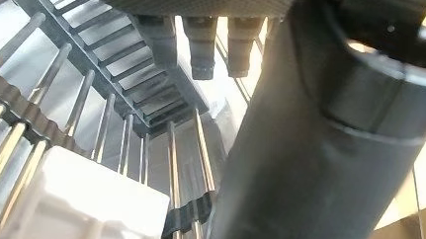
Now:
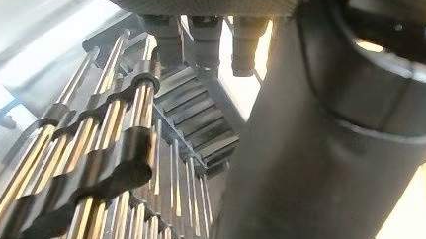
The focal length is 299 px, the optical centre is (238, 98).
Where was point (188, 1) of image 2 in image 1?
on the gripper
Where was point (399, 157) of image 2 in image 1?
on the gripper
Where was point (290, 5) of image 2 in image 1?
on the gripper
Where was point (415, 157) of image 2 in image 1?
on the gripper
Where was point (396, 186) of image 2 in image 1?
on the gripper
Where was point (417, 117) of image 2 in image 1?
on the gripper
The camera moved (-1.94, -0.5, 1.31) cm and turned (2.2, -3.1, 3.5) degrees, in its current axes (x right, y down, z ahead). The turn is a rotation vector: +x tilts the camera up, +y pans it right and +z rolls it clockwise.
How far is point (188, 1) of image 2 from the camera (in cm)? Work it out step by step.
Same point in image 1: it moves with the camera, so can't triangulate
Depth ≈ 7.2 cm
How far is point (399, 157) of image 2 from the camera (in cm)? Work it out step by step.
Same point in image 1: it moves with the camera, so can't triangulate
Depth ≈ 6.5 cm
